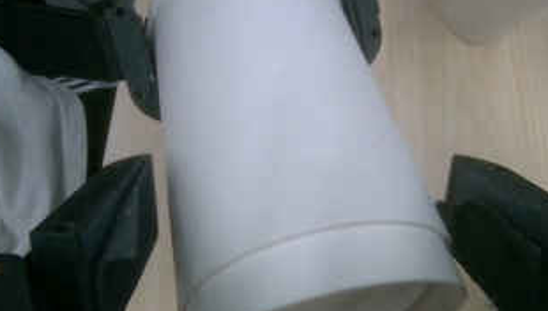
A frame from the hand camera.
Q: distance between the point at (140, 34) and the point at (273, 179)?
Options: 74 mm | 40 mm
74 mm
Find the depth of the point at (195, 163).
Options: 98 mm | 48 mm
98 mm
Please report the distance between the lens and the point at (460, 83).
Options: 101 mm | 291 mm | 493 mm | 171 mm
291 mm
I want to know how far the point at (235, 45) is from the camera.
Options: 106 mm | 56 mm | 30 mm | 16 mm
106 mm
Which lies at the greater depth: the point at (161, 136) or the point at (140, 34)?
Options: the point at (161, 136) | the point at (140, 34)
the point at (161, 136)
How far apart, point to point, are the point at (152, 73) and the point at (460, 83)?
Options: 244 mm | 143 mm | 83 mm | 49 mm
244 mm
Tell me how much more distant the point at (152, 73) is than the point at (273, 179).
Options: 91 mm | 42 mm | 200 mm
42 mm
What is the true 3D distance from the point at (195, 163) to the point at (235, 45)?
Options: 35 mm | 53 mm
35 mm
